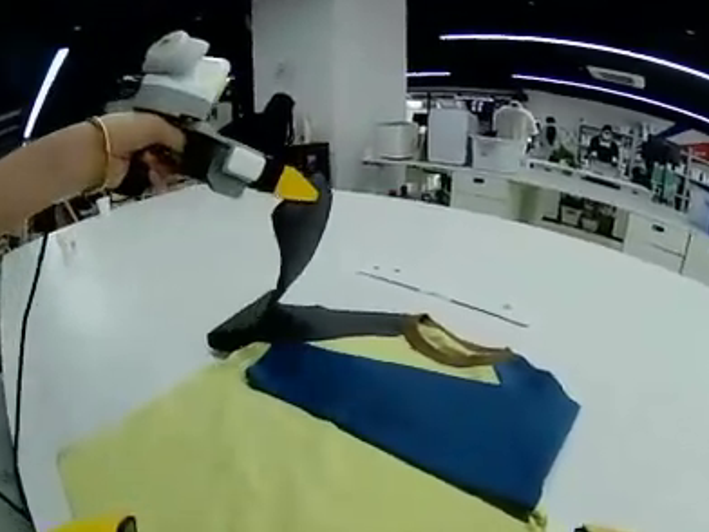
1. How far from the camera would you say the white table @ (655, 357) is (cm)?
approximately 40.3 centimeters
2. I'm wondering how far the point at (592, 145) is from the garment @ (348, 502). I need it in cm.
approximately 618.3 centimeters
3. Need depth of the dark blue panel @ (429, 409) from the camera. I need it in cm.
approximately 32.1 centimeters
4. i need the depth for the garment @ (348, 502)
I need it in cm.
approximately 23.3 centimeters
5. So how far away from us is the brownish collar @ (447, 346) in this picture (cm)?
approximately 42.0 centimeters
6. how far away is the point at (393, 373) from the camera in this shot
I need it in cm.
approximately 37.4 centimeters
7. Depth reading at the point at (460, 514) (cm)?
approximately 21.9 centimeters
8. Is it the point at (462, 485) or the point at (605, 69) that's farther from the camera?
the point at (605, 69)
